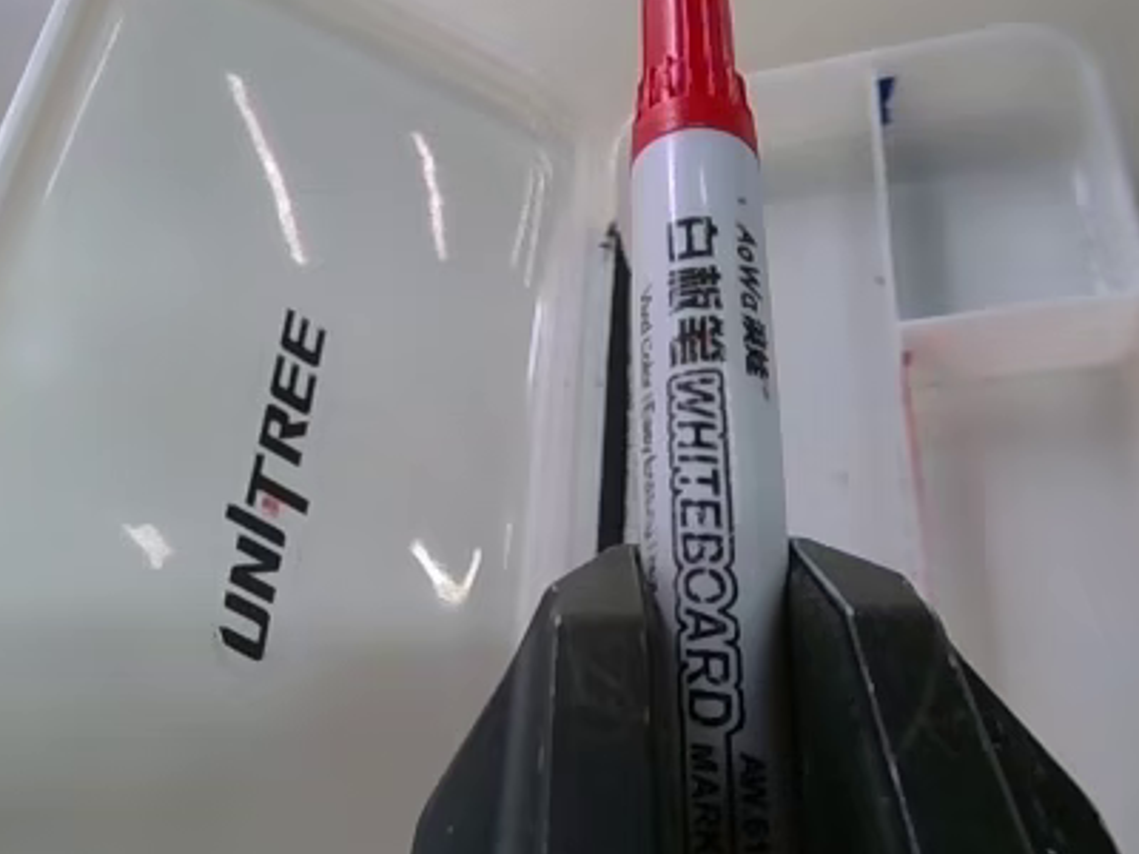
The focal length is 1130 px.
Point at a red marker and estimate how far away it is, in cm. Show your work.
Pixel: (707, 382)
Opposite edges: (643, 542), (785, 532)
Size in pixels = √((785 − 643)² + (542 − 532)²) = 142 px
Actual size ≈ 1.2 cm
Depth = focal length × actual size / size in pixels = 1130 × 1.2 / 142 = 9.5 cm
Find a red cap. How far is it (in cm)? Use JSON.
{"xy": [693, 83], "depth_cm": 10.9}
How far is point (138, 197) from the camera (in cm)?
15.4
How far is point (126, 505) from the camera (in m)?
0.140
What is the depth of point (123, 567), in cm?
13.7
